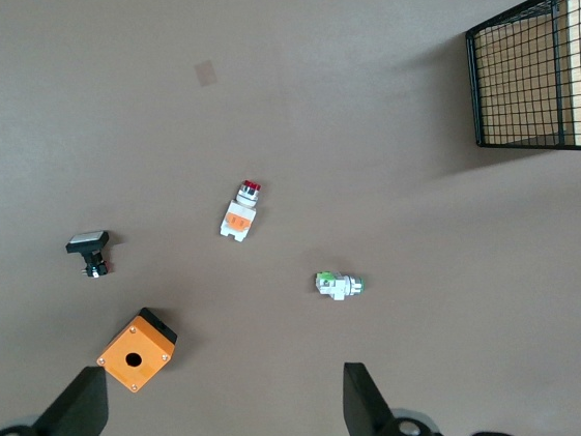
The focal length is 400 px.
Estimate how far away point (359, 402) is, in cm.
12.5
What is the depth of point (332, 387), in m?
0.636
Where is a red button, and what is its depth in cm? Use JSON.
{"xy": [241, 209], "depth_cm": 54.8}
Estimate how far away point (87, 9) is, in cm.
51.1
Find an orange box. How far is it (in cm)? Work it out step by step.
Position in the image: (136, 351)
Edge pixels: (120, 333), (158, 370)
Span in pixels = √((158 − 120)² + (370 − 333)²) = 53 px
Real span ≈ 7.4 cm
Depth = focal length × real span / span in pixels = 400 × 7.4 / 53 = 55.8 cm
